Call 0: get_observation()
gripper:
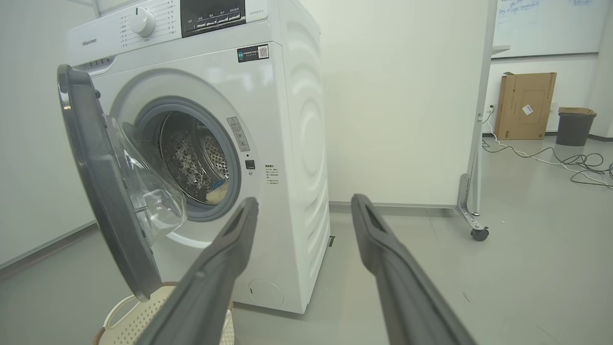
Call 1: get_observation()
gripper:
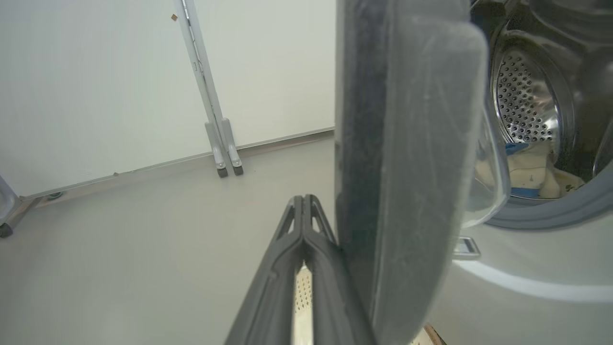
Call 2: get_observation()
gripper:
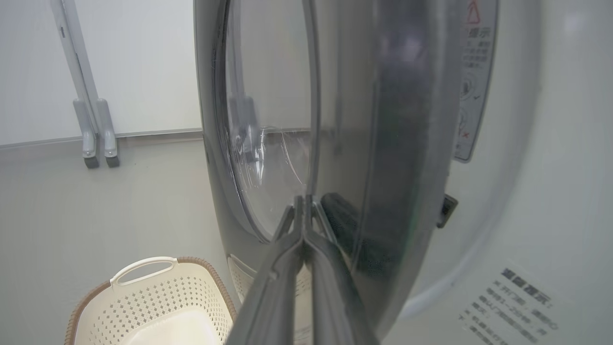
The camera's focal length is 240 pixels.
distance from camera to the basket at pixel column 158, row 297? 0.444m
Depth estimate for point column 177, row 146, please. 1.194m
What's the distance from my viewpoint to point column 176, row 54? 1.053m
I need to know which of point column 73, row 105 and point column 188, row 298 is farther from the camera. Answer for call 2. Point column 73, row 105
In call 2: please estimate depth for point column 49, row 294 0.481m
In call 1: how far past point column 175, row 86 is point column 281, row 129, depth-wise 0.280m
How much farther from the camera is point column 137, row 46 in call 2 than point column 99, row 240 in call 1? 0.197m
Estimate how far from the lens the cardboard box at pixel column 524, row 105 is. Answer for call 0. 2.518m
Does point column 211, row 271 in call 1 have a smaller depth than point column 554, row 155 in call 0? Yep
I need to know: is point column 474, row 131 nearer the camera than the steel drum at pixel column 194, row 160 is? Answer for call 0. Nope
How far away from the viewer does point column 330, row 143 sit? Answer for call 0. 1.153m
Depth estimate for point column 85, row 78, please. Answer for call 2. 0.928m
